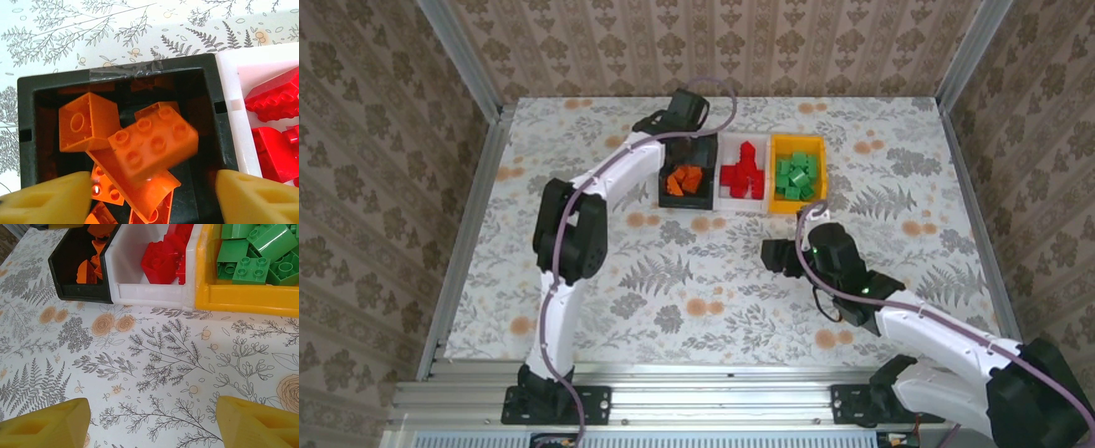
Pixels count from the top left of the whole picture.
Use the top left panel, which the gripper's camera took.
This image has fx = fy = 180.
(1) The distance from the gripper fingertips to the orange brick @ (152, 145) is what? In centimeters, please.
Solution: Around 2.4 cm, I'd say.
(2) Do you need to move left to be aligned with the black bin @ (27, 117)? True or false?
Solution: True
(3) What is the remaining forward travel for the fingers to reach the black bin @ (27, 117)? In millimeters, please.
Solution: 21 mm ahead.
